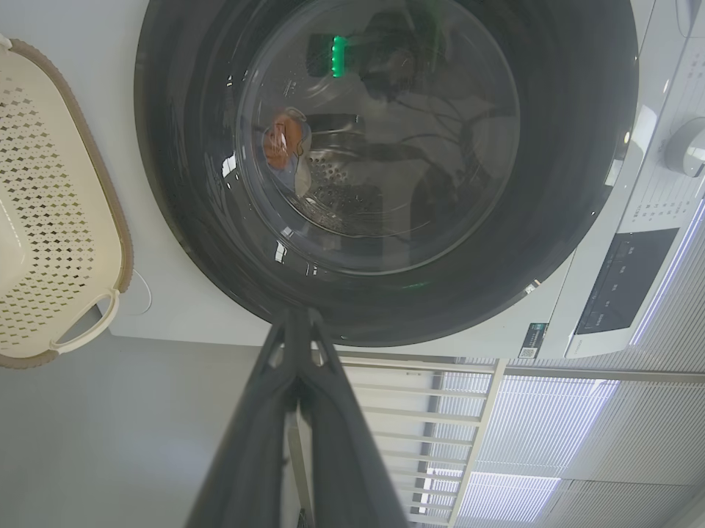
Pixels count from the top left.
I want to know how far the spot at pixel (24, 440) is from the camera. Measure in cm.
39 cm
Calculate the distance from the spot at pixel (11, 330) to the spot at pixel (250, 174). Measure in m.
0.31 m
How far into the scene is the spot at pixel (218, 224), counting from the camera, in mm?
375 mm
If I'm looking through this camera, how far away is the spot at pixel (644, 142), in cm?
36 cm
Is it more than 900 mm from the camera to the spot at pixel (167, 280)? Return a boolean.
false
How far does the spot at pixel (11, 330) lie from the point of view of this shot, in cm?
33 cm
